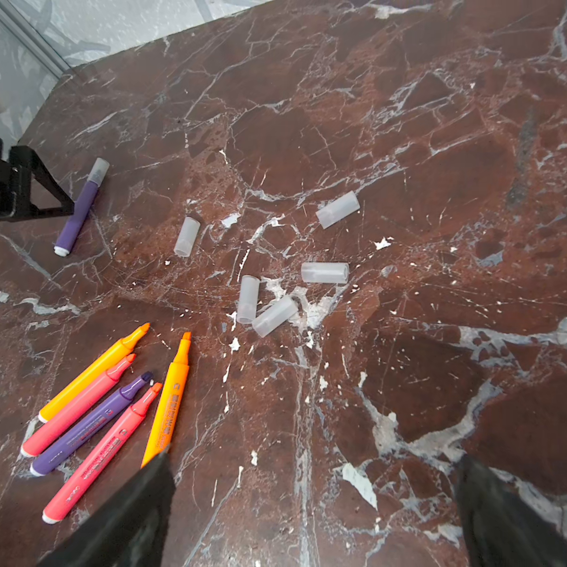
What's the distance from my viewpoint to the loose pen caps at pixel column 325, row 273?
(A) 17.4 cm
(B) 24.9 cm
B
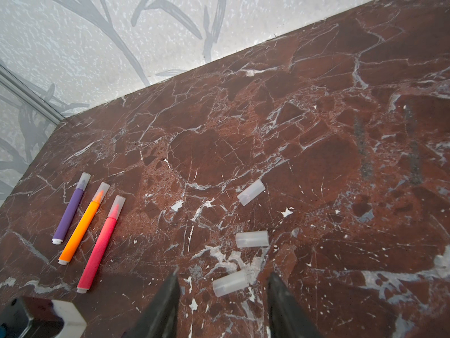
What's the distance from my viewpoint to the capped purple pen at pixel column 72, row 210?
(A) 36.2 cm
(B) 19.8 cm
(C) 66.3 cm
A
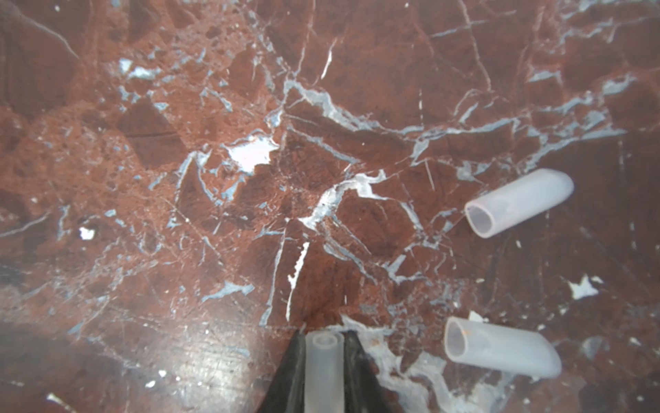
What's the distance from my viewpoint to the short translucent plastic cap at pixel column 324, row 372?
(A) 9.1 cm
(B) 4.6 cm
A
